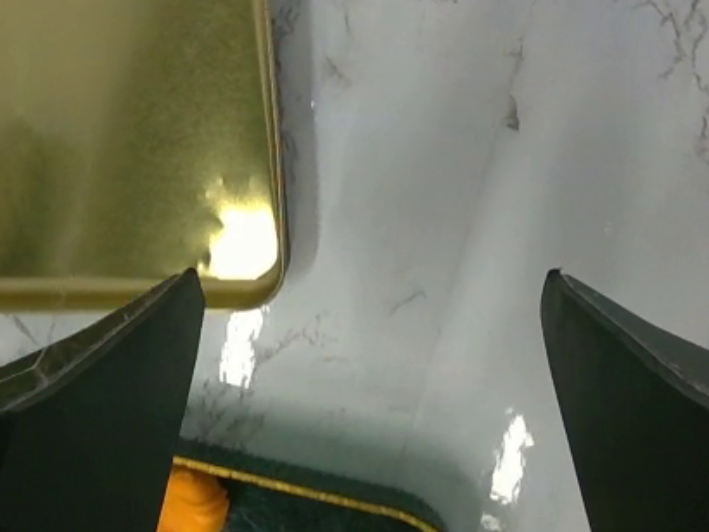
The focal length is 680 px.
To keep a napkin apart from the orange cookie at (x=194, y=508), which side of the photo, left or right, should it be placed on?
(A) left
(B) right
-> (B)
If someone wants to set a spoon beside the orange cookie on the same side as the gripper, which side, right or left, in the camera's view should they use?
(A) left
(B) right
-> (B)
